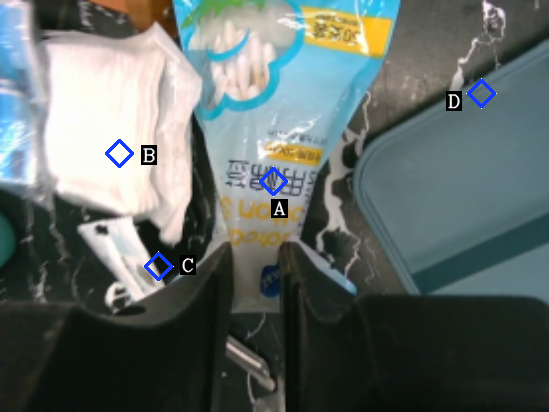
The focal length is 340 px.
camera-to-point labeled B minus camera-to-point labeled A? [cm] Approx. 4.2cm
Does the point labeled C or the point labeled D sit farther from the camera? The point labeled C
